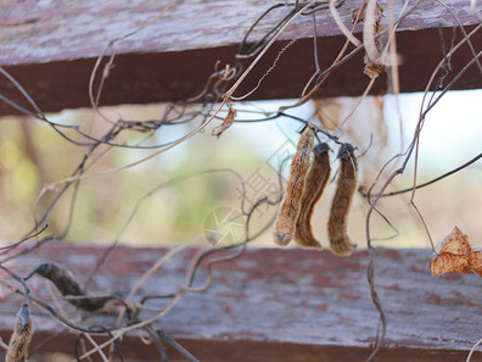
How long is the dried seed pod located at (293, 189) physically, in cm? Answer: 5.5 centimetres
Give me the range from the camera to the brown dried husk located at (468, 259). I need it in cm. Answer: 36.8 centimetres
